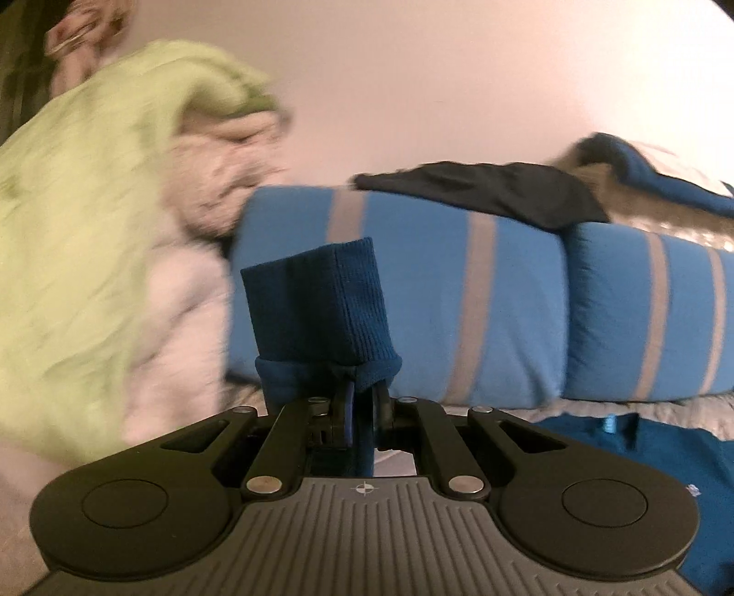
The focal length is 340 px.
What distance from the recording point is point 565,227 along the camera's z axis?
1.594 ft

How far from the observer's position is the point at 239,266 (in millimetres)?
472

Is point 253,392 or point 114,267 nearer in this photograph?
point 114,267

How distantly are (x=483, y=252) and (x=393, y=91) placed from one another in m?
0.466

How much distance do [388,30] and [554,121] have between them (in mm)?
443

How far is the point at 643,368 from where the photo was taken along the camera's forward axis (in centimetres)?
44.1

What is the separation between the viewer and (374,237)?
0.466 m

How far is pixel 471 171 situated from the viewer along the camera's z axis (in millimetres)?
534

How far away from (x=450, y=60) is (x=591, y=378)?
727 millimetres

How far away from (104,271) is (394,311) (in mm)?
358

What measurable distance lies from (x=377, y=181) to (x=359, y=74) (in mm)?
367

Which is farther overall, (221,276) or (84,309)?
(221,276)

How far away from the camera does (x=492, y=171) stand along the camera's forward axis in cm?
54.2

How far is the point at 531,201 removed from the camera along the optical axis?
0.505 m

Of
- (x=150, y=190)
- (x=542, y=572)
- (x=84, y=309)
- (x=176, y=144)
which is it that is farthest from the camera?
(x=176, y=144)

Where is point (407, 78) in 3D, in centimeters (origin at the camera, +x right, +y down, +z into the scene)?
(9.9, -52.0, 64.8)

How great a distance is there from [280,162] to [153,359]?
0.551 meters

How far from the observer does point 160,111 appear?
273 mm

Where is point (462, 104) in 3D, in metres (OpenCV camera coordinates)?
(0.226, -0.460, 0.656)

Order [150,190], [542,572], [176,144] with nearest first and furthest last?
[542,572] → [150,190] → [176,144]

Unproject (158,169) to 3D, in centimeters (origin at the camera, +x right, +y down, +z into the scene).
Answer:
(-20.3, -13.6, 27.4)

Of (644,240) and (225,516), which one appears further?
(644,240)

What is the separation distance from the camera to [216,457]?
6.6 cm
